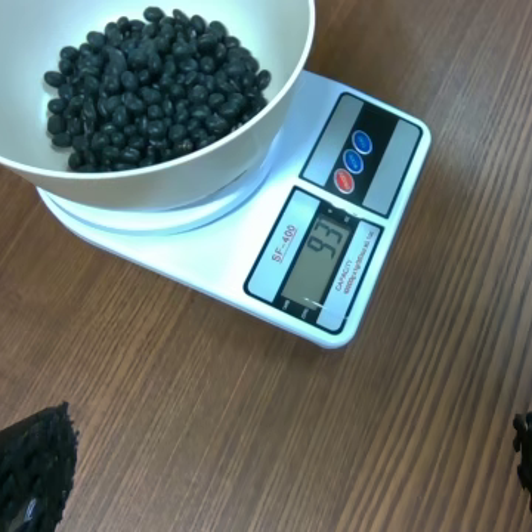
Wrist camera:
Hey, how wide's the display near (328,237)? About 2.0 centimeters, judging by the image.
